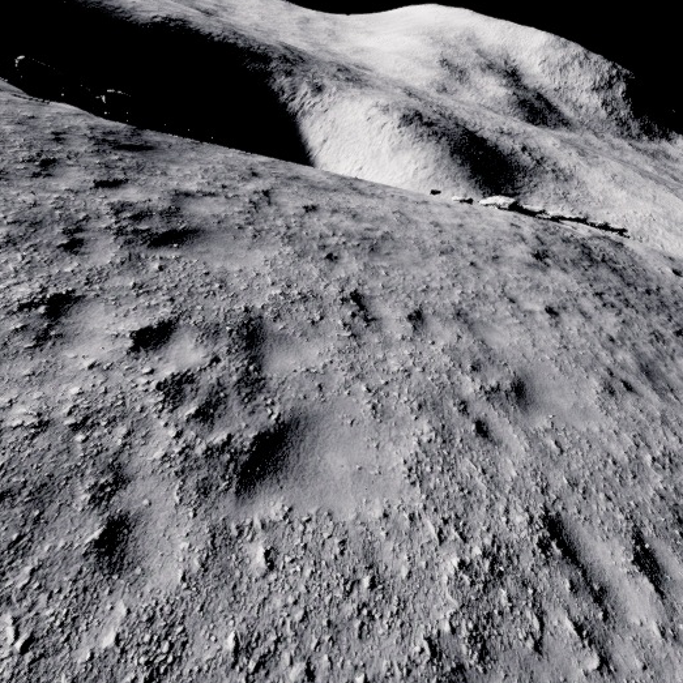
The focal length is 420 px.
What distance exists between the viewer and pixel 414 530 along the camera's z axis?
3866mm

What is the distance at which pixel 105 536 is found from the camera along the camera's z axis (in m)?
2.96

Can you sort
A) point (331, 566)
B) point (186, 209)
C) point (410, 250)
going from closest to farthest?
point (331, 566), point (186, 209), point (410, 250)

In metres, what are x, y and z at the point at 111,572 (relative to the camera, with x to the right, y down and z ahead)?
(-1.54, 1.54, 2.81)

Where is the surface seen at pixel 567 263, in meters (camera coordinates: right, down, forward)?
(7.05, -2.48, 13.18)

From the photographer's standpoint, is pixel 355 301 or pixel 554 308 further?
pixel 554 308

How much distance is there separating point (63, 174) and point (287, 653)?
302 inches

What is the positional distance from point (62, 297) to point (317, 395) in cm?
309

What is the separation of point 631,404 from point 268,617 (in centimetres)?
688

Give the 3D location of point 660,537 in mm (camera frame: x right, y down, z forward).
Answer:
(3589, 2197, 4902)

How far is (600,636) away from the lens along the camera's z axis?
3.70m

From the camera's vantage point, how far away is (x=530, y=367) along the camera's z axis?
7011 mm

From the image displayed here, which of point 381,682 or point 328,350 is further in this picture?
point 328,350

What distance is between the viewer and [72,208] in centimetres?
611

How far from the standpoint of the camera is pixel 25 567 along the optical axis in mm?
2668

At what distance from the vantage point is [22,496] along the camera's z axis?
9.73ft

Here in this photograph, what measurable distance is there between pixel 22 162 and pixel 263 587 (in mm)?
7604

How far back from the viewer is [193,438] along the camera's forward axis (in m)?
3.81

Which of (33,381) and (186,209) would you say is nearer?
(33,381)

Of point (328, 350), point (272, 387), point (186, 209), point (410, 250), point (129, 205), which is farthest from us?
point (410, 250)

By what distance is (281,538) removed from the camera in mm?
3388

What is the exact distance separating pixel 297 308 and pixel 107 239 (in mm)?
2848

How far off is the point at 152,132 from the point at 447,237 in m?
8.05
